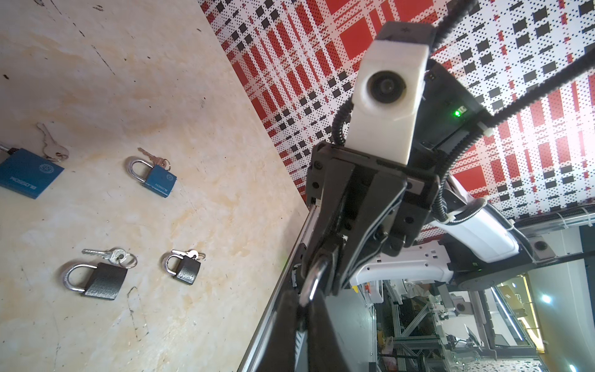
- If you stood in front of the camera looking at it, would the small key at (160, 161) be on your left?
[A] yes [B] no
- B
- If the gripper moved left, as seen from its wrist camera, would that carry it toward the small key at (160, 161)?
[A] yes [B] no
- A
